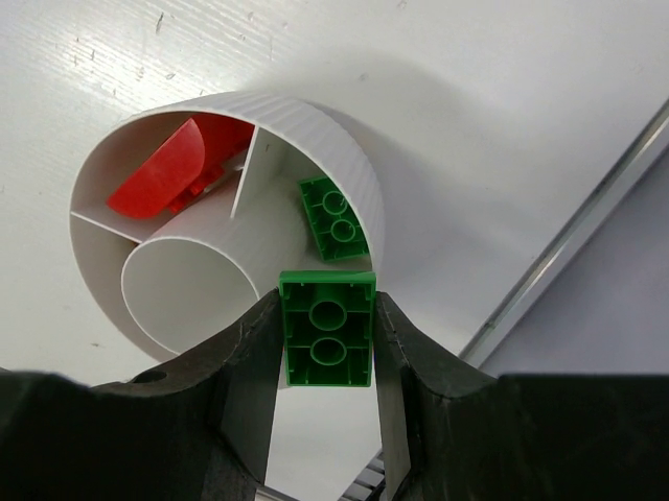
[request] i need the depth for pixel (425, 248)
[reply] 26.9 cm
[request] What depth does the camera see the green lego at (328, 313) at?
[reply] 14.5 cm
[request] The green lego at (328, 313) is how far from pixel (22, 317)?
[reply] 35.5 cm
[request] How far is the white cup at (361, 198) from where the picture was taken?
[reply] 17.3 cm
[request] Pixel (22, 317) or pixel (161, 18): which one is farther away from the camera?
[reply] pixel (22, 317)
[request] How far is the white cup at (361, 198) from pixel (71, 97)?
[reply] 21.5 cm
[request] How far off is pixel (317, 326) from whoever took this picture?
[reply] 13.9 cm
[request] Could you check if pixel (85, 106) is closer to the camera than 53 cm? (yes/no)
[reply] yes
